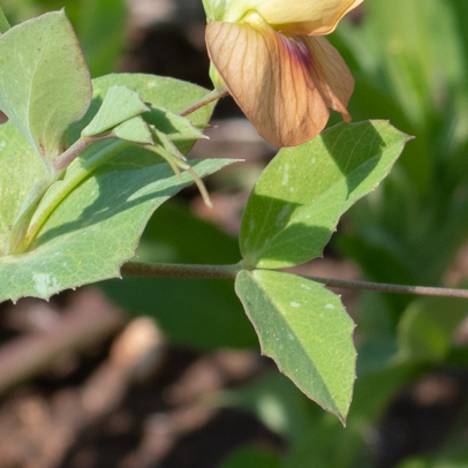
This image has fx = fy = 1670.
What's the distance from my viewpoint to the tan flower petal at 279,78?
approx. 16.5 cm
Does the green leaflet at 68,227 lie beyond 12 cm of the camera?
yes
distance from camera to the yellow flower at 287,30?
approx. 16.9 cm
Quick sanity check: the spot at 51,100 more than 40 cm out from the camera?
no
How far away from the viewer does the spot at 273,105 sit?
approx. 16.4 cm
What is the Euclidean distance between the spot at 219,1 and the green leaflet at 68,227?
approx. 2.9 cm
